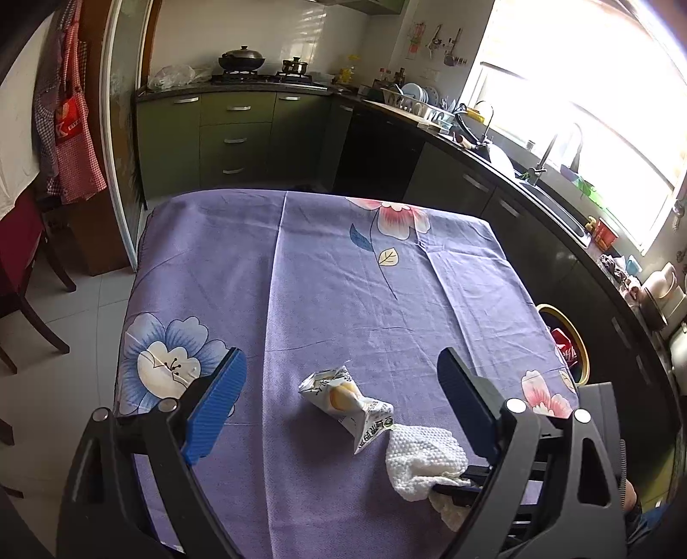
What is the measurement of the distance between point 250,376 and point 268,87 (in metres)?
1.639

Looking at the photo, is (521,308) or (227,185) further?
(227,185)

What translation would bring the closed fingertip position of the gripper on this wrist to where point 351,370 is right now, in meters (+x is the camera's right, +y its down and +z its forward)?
(0.010, 0.052, 0.121)

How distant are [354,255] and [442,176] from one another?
0.857 meters

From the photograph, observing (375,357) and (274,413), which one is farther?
(375,357)

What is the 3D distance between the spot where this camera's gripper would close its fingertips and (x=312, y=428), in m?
0.118

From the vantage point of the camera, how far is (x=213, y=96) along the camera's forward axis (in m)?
1.104

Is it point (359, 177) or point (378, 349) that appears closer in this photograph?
point (378, 349)

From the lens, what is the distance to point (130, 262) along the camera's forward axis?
39.93 inches

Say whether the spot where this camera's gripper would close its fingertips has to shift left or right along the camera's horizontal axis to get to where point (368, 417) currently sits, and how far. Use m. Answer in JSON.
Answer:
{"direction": "right", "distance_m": 0.021}

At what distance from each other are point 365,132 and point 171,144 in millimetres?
1154

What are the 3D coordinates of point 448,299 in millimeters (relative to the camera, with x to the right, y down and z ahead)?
(154, 25, 359)

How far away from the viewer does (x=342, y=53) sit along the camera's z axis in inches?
63.05

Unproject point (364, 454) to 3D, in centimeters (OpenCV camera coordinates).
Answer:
(2.1, 14.9, 19.4)

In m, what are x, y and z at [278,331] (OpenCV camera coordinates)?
(-0.064, 0.050, 0.261)

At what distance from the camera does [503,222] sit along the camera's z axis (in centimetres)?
82.6

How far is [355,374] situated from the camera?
24.9 centimetres

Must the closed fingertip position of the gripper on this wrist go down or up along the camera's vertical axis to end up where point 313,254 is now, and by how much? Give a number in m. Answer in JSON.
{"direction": "up", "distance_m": 0.072}

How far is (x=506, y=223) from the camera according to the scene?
813 millimetres

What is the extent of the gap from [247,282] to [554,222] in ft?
2.973

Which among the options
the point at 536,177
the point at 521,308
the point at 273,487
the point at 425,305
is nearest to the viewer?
the point at 273,487

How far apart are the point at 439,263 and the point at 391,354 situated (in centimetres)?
20.5

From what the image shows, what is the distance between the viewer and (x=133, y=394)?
0.165 metres

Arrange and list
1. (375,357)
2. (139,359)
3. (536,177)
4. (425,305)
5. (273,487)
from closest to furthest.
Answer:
(273,487)
(139,359)
(375,357)
(425,305)
(536,177)

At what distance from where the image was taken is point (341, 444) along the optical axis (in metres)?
0.196

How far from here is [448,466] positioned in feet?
0.551

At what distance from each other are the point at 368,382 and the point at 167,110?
164.2 cm
